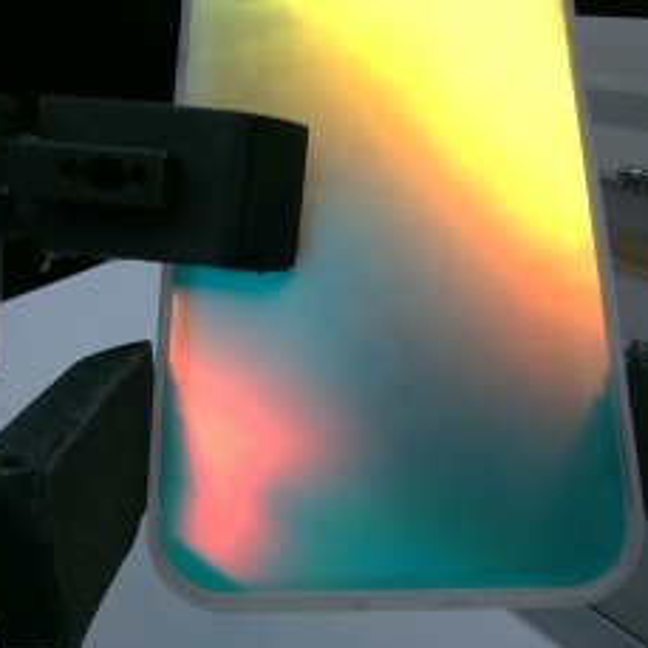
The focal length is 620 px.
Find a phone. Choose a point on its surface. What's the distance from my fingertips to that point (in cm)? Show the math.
Where the fingertips would meet: at (383, 386), depth ≈ 11.2 cm
Phone: at (397, 462), depth ≈ 8.3 cm
Ahead = object depth - fingertip depth = 8.3 - 11.2 = -2.9 cm
Right of the fingertips ≈ -0.1 cm
Down from the fingertips ≈ 0.8 cm
Distance = √(ahead² + right² + down²) = √((-2.9)² + (-0.1)² + 0.8²) = 3.0 cm
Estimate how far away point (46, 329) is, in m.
0.411
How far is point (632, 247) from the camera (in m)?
0.326
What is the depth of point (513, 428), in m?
0.084
